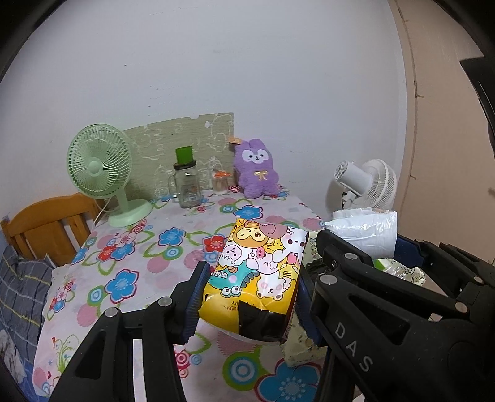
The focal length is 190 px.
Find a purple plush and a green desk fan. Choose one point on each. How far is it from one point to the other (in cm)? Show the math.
Purple plush: at (253, 162), depth: about 61.1 cm
Green desk fan: at (98, 154), depth: about 35.2 cm
Difference in the image plane: about 39.6 cm
Depth difference = 61.1 - 35.2 = 25.9 cm
Total distance = sqrt(difference in the image plane^2 + depth difference^2) = sqrt(39.6^2 + 25.9^2) = 47.3 cm
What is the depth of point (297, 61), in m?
0.556
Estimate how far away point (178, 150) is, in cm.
51.5
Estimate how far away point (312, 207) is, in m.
0.906
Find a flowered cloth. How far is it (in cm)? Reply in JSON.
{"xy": [126, 268], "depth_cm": 34.7}
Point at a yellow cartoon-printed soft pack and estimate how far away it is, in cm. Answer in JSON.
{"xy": [251, 286], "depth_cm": 9.8}
